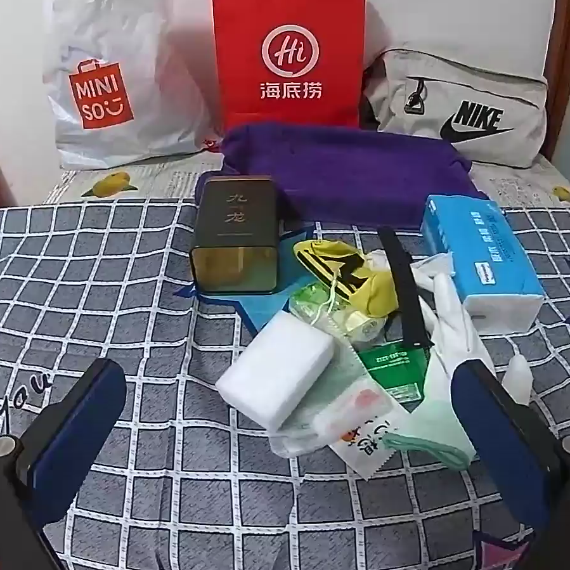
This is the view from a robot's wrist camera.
Should the robot plan a wider path for the white plastic bag located at (125, 101) than for the white sponge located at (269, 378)?
Yes
If a camera held a short fixed distance away must tile images to capture a whole object, which of the white sponge or the white plastic bag located at (125, 101) would need more tiles?
The white plastic bag
